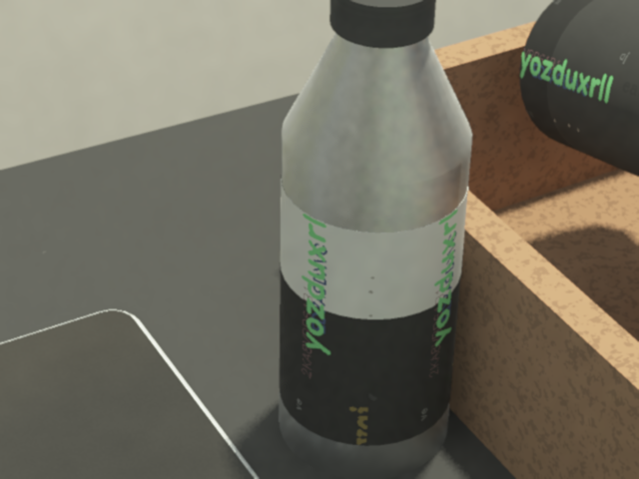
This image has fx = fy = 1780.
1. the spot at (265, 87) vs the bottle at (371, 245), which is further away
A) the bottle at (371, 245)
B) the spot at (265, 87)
B
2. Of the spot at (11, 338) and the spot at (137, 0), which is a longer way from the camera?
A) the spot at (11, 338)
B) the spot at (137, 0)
B
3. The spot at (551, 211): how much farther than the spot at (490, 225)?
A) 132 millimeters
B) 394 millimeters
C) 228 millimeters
A
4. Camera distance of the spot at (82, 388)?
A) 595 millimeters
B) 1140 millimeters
A
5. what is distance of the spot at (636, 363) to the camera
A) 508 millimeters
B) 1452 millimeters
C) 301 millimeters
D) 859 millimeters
A
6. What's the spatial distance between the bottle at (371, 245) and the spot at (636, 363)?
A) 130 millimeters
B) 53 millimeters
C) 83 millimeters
C
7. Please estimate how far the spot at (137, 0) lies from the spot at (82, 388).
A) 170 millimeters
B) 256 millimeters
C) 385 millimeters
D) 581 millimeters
D
